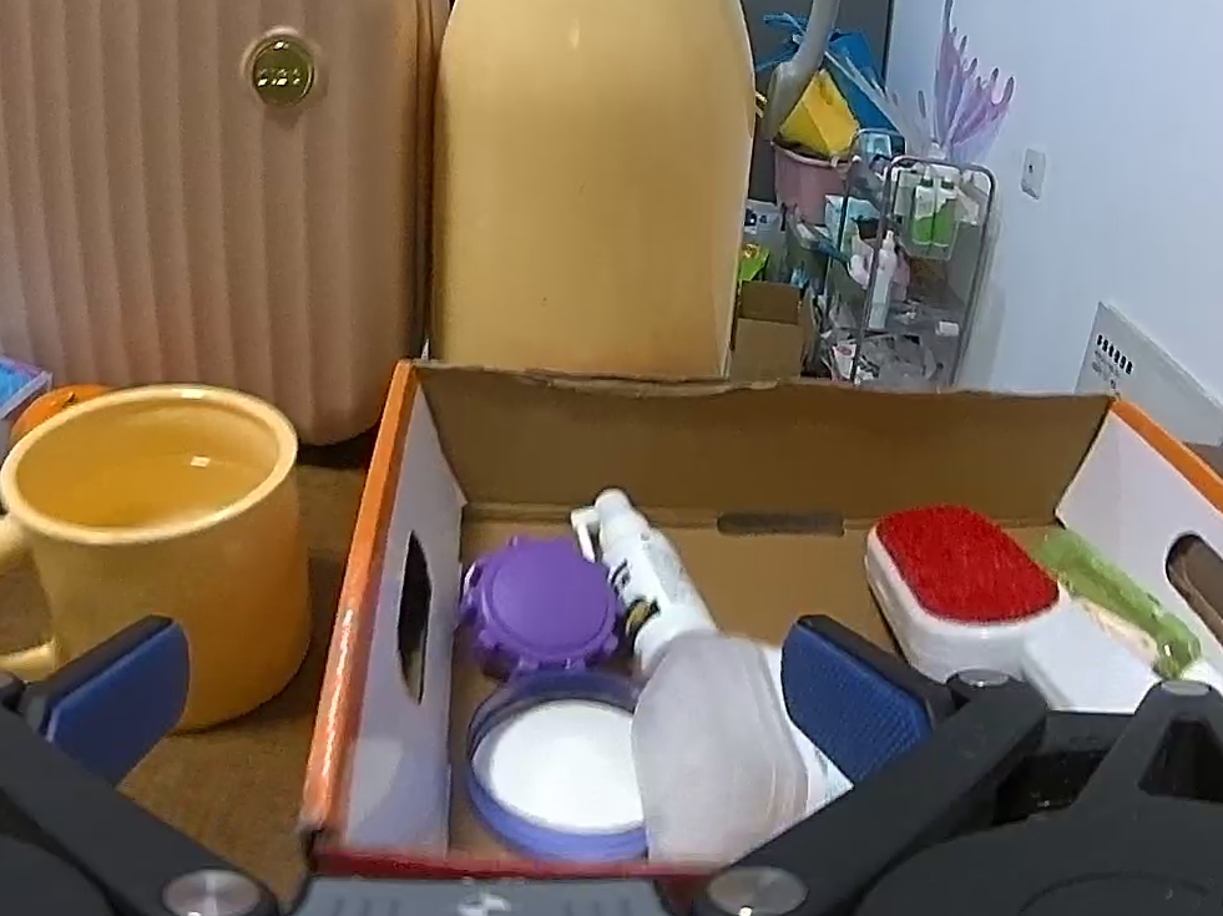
> Quick one: the purple lid at (536, 607) narrower than 0.1 metres?
Yes.
> Toward which side of the image, left or right, must the peach case at (71, 185) move to be horizontally centred?
right
> Express, in the camera's frame, the shift needed to bring the white bottle at (661, 601) to the location of the peach case at (71, 185): left/right, up/down, forward/back. [meters]
left 0.240; up 0.161; forward 0.076
> What horizontal direction, left or right, takes the purple lid at (536, 607) to the peach case at (71, 185) in this picture?
left
> Compared to the purple lid at (536, 607), is the peach case at (71, 185) down or up on screen?
up
